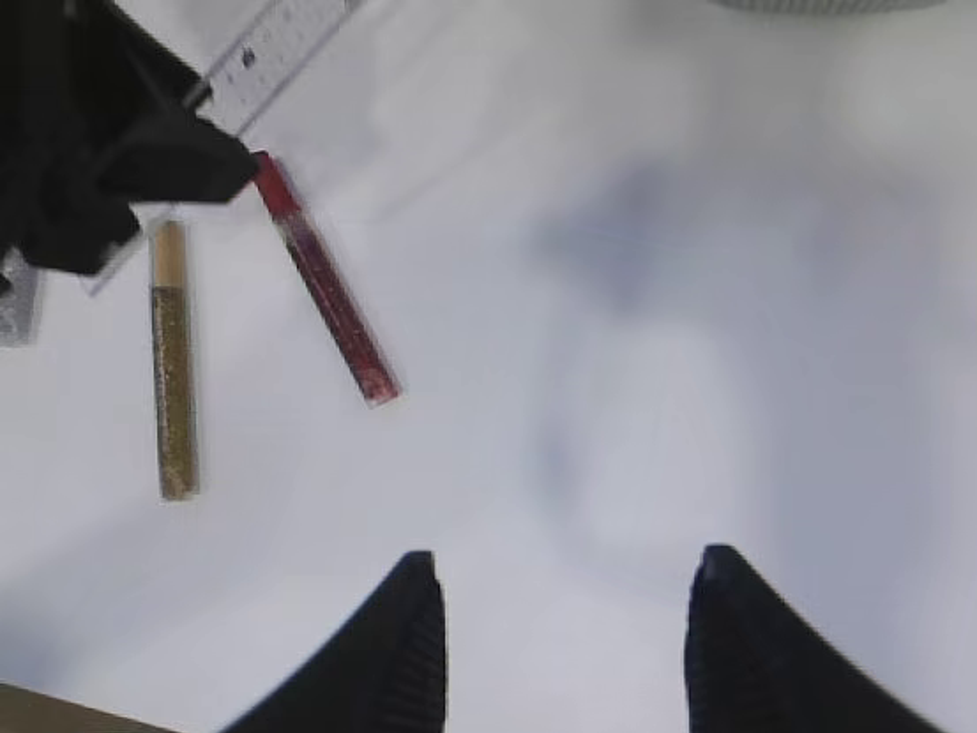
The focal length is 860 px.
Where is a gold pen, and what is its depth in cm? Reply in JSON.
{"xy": [170, 269], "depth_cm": 40.2}
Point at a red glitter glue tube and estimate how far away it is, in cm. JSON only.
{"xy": [343, 318], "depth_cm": 38.8}
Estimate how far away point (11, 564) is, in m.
0.41
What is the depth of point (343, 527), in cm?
39.4
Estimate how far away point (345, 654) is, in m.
0.09
